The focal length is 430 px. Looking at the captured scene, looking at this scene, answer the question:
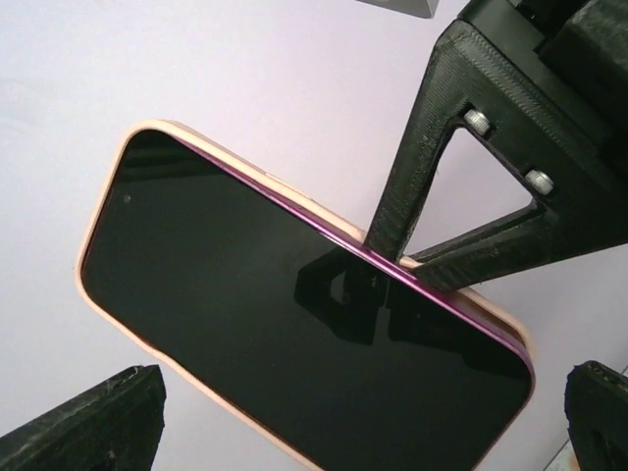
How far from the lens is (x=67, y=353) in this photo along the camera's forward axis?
0.40 meters

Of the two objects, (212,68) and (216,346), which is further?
(212,68)

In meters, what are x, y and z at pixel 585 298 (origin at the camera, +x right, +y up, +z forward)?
(0.329, -0.077, 0.483)

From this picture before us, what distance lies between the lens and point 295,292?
135mm

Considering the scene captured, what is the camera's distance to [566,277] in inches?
18.79

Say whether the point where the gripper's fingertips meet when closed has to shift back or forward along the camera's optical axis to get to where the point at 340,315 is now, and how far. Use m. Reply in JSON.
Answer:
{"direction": "forward", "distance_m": 0.037}

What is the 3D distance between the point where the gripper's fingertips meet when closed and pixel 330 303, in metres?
0.04

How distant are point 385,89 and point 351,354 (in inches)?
14.18

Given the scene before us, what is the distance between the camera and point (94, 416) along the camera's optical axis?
75 millimetres

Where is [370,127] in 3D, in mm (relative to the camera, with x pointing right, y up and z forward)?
(59, 111, 432)

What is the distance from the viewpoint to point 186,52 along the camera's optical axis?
0.40 metres

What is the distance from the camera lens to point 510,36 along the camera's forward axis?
0.09m

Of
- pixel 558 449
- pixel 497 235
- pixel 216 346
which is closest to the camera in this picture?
pixel 497 235

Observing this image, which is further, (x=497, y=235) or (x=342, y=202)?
(x=342, y=202)

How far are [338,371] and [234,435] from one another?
33.8 cm

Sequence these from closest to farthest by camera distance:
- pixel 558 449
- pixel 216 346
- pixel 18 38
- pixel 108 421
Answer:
pixel 108 421
pixel 216 346
pixel 18 38
pixel 558 449

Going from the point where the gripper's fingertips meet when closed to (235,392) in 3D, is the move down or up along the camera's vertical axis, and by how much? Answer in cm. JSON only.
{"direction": "down", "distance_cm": 1.9}

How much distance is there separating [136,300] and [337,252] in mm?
75

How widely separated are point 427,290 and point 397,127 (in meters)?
0.34

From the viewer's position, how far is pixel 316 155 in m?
0.42

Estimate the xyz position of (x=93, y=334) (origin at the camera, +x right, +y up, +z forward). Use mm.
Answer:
(-197, -88, 400)

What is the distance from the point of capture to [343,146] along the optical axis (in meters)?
0.43

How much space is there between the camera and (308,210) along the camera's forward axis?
13.1 centimetres

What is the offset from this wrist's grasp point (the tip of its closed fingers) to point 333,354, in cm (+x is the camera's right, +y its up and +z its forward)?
(-0.5, -0.3, 4.0)

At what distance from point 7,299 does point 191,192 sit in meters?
0.34

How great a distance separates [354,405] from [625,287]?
519mm
